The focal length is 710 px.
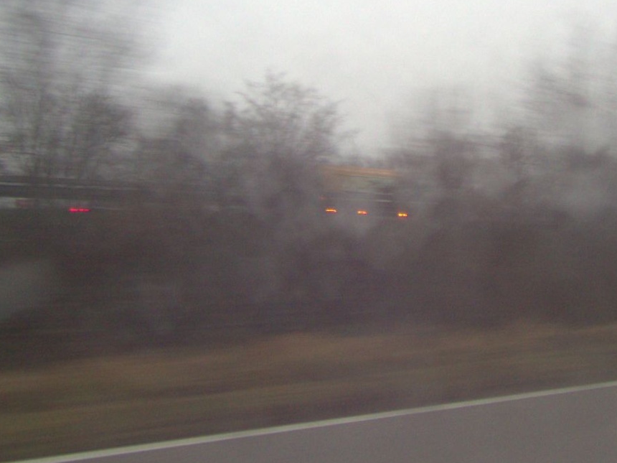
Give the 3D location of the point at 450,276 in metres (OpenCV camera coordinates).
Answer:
(2.49, 0.75, 12.15)

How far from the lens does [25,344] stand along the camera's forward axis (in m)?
8.94

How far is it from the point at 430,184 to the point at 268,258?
5490 mm

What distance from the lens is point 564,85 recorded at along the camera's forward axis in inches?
742

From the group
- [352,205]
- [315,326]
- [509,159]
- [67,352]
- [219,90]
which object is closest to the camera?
[67,352]

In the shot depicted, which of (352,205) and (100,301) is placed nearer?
(100,301)

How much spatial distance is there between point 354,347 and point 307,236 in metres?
3.21

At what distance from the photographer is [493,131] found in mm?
16840

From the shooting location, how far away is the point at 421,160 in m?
14.1

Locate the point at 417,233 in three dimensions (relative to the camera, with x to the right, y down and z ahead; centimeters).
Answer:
(205, 4, 1309)

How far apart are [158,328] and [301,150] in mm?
3812

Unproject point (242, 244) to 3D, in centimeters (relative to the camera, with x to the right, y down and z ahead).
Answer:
(-106, 21, 1183)

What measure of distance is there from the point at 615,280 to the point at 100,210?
10545 mm

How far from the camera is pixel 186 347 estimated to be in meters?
9.31

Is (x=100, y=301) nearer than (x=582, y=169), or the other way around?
(x=100, y=301)

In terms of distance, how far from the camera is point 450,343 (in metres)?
8.91

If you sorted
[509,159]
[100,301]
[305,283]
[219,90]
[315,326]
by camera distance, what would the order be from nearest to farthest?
[100,301], [315,326], [305,283], [509,159], [219,90]

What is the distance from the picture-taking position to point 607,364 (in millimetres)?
7672

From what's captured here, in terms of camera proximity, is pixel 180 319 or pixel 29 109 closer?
pixel 180 319

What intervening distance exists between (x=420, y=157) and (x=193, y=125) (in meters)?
4.81

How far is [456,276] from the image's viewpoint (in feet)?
41.2

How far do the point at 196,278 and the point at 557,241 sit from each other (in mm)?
8930

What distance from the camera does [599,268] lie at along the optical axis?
46.7ft
